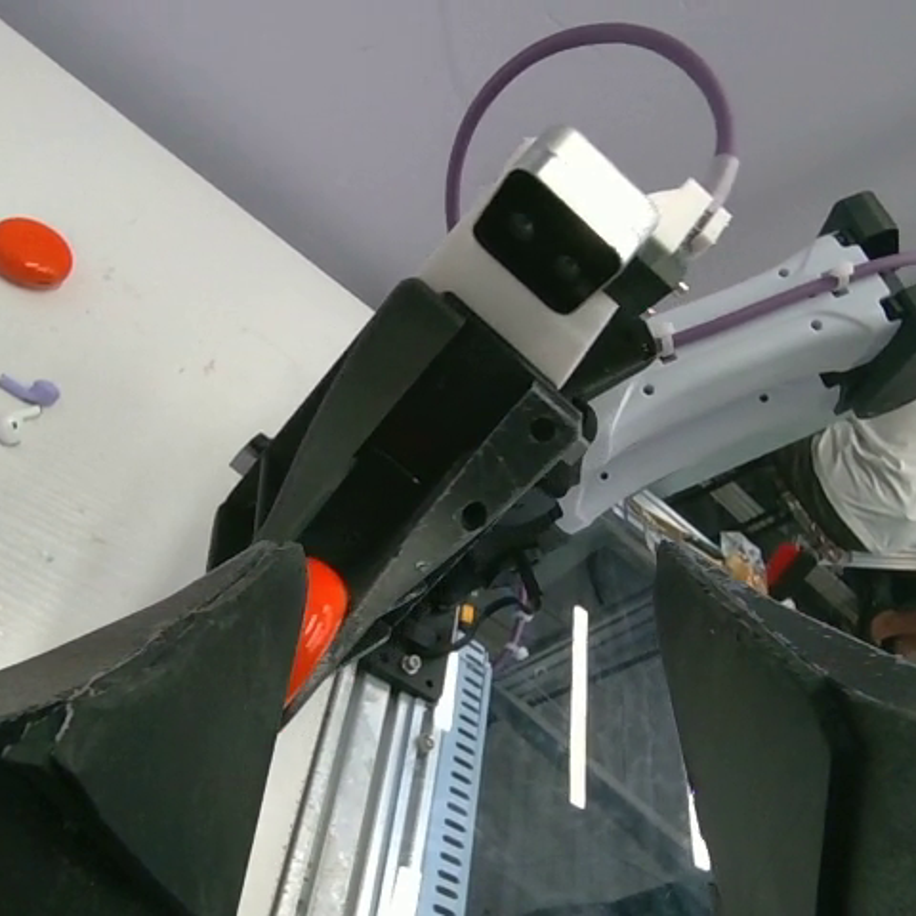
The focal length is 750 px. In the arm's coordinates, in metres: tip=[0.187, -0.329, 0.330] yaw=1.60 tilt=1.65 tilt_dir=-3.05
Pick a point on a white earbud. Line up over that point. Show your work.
White earbud: pixel (4, 430)
Going straight down, the gripper lands at: (331, 661)
Error right in the image ≈ -0.102 m
Error up in the image ≈ 0.215 m
Image right, in the arm's axes = (cos(yaw), sin(yaw)) = (cos(1.60), sin(1.60)) = (-0.029, 1.000)
Image up, in the arm's axes = (-sin(yaw), cos(yaw)) = (-1.000, -0.029)
Move = error right * image right + error up * image up = -0.102 * (-0.029, 1.000) + 0.215 * (-1.000, -0.029) = (-0.212, -0.108) m
New position = tip + move = (0.187, -0.329) + (-0.212, -0.108) = (-0.025, -0.437) m
Length of the move = sqrt((-0.212)^2 + (-0.108)^2) = 0.238 m
Lined up before the move (within 0.02 m)? 0.238 >= 0.02, so no
